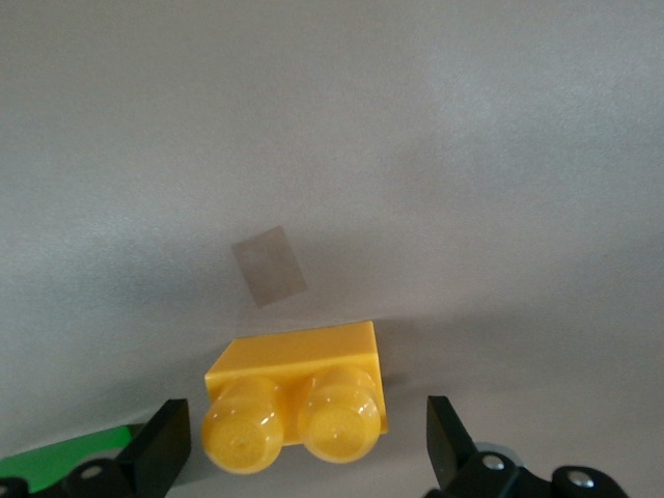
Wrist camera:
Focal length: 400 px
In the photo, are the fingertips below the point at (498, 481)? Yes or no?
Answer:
no
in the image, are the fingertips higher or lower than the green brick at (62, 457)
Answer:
higher
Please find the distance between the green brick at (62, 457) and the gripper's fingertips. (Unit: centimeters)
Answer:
11.2
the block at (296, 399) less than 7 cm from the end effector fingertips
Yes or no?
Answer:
yes
